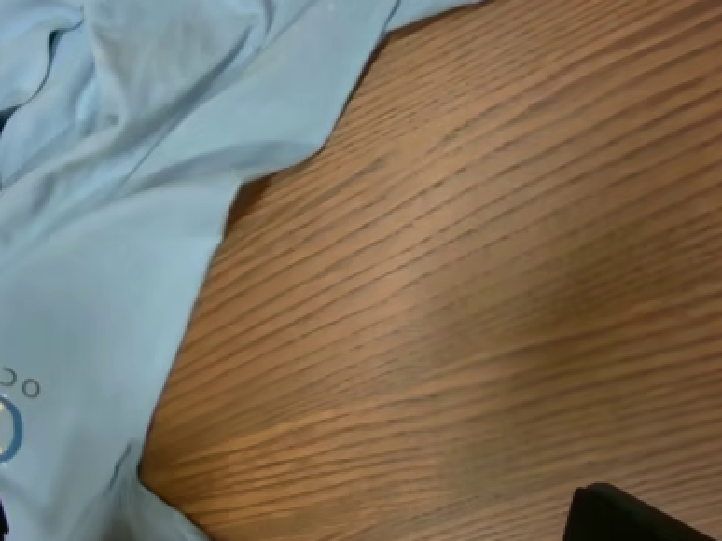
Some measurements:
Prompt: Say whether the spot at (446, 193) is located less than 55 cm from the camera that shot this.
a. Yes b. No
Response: a. Yes

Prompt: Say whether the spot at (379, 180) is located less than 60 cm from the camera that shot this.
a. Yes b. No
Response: a. Yes

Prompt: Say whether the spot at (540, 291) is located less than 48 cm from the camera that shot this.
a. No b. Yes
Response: b. Yes

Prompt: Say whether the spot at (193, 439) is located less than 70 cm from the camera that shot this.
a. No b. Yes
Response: b. Yes

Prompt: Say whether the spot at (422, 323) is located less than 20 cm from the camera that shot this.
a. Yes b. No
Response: b. No

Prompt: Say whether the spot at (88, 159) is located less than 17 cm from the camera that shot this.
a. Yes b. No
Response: b. No

